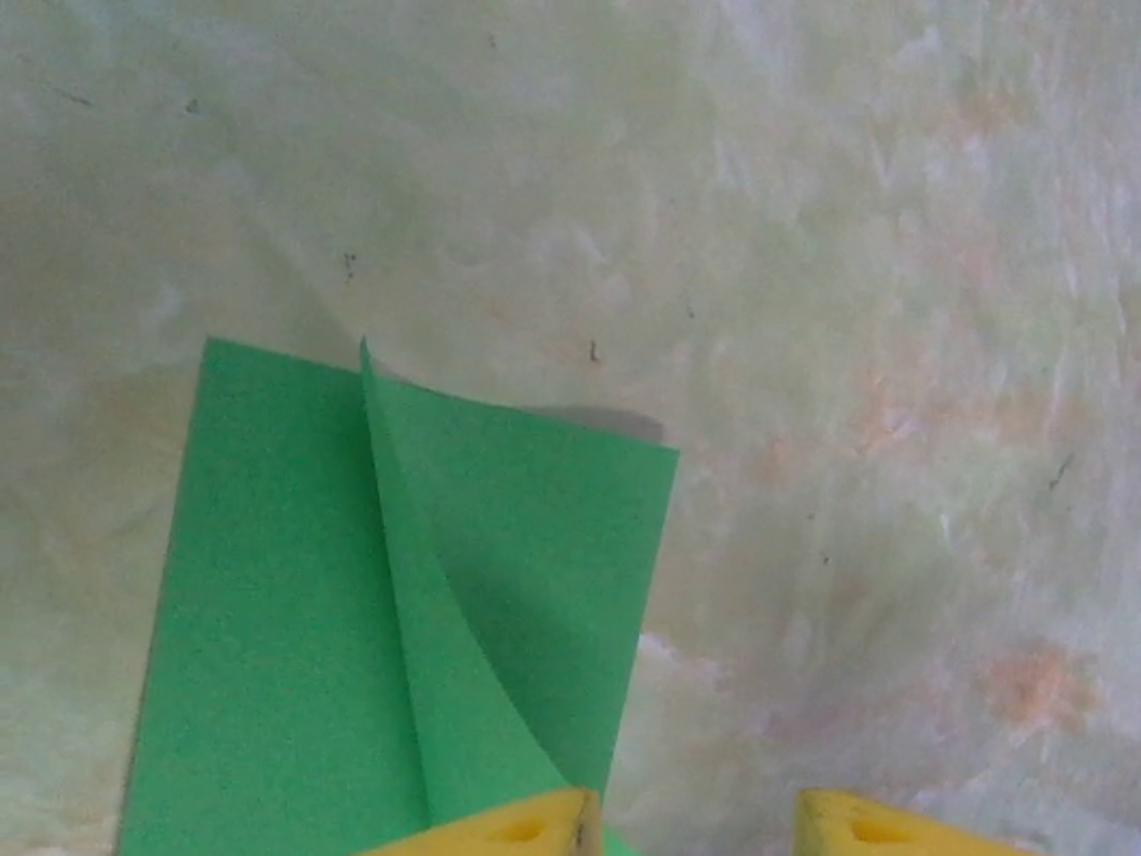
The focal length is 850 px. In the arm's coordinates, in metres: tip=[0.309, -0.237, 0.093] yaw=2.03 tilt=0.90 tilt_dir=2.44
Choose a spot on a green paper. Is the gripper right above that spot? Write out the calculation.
Green paper: at (279, 646)
Where the gripper would land: (360, 625)
Error right in the picture ≈ -0.014 m
Error up in the picture ≈ -0.001 m
Picture right, in the arm's axes = (cos(yaw), sin(yaw)) = (cos(2.03), sin(2.03)) = (-0.443, 0.896)
Picture up, in the arm's axes = (-sin(yaw), cos(yaw)) = (-0.896, -0.443)
Move = error right × picture right + error up × picture up = -0.014 × (-0.443, 0.896) + (-0.001) × (-0.896, -0.443) = (0.007, -0.012) m
New position = tip + move = (0.309, -0.237) + (0.007, -0.012) = (0.316, -0.249) m
Distance to move = √(0.007² + (-0.012)²) = 0.014 m
Lined up (within 0.02 m)? 0.014 < 0.02, so yes
